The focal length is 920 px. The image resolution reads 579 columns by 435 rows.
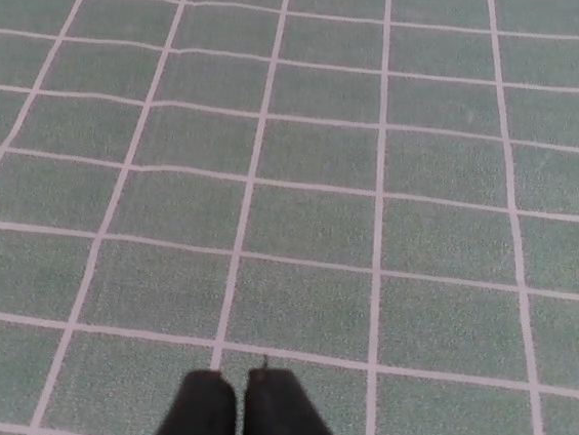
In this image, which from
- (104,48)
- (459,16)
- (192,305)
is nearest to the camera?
(192,305)

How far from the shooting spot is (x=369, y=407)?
0.908 feet

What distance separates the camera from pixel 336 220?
13.04 inches

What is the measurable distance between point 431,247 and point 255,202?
0.210 feet

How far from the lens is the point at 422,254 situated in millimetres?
323

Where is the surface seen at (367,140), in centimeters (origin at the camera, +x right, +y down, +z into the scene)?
(3.0, -3.0, 36.4)

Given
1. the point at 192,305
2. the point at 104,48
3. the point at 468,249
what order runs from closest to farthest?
1. the point at 192,305
2. the point at 468,249
3. the point at 104,48

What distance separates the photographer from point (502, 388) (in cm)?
28.7

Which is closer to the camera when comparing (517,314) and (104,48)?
(517,314)

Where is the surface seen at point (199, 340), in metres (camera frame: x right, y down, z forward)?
(-0.028, 0.038, 0.289)

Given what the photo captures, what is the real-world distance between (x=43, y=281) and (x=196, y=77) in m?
0.123

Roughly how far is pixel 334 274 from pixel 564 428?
85mm

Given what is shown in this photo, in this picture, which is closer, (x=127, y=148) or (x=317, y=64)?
(x=127, y=148)

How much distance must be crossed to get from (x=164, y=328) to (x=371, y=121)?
13.1 cm

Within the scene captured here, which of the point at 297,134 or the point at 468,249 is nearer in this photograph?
the point at 468,249

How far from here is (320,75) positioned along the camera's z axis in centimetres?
39.2

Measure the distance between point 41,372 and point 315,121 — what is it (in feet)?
0.501

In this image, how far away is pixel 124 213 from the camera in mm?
325

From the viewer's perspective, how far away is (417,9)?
1.416ft

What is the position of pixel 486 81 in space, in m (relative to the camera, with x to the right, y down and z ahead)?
(0.083, -0.057, 0.397)

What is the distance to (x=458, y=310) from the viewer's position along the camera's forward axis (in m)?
0.307

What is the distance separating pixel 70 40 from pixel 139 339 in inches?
6.47

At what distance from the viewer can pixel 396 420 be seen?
0.902ft
